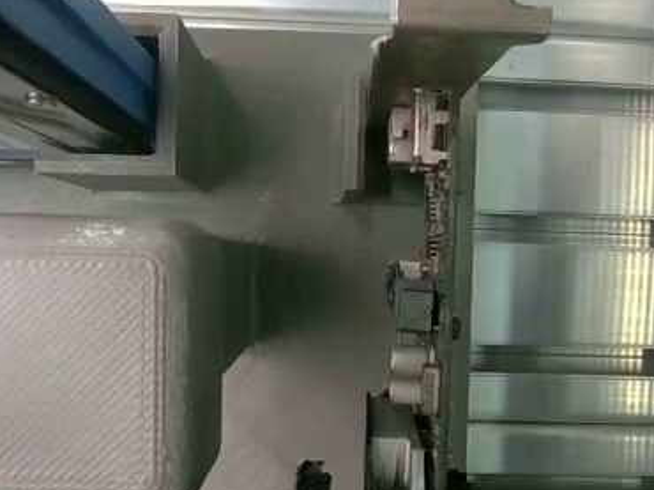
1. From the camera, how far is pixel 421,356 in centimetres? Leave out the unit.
13.7
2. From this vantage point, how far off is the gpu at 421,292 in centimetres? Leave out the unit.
13.6
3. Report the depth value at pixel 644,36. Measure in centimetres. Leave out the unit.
21.1
